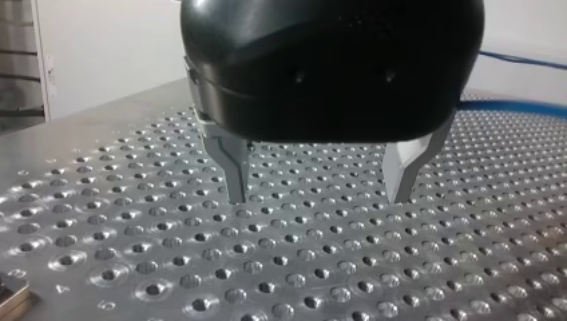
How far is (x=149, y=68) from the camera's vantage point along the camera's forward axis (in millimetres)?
1367

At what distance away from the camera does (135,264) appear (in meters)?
0.173

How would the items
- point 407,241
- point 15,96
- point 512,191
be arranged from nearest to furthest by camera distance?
point 407,241 < point 512,191 < point 15,96

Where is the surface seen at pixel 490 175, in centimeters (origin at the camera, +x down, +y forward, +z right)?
(0.2, 32.9, 16.3)

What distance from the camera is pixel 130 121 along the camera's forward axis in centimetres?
32.3

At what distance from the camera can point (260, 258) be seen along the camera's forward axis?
0.188m

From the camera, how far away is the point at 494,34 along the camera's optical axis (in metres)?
1.279

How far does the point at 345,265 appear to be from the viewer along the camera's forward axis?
195 mm

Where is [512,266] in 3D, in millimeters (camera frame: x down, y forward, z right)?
(49, 214, 118)

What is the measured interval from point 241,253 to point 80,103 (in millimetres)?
1544

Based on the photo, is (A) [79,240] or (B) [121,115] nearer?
(A) [79,240]

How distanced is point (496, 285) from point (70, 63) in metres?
1.593

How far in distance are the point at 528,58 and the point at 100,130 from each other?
1110mm

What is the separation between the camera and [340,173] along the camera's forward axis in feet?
0.956

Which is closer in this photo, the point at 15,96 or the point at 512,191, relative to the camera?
the point at 512,191

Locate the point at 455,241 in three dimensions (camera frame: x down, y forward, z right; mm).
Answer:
(38, 228, 93)

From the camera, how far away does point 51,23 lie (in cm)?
140.8

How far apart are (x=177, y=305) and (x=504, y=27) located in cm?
141.0

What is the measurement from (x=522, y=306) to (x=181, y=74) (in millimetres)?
1303

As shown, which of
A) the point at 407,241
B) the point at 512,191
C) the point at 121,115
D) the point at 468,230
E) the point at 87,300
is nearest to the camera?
the point at 87,300

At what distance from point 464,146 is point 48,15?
1504mm

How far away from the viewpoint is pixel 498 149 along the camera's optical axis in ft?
1.308

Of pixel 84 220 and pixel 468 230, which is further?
pixel 468 230
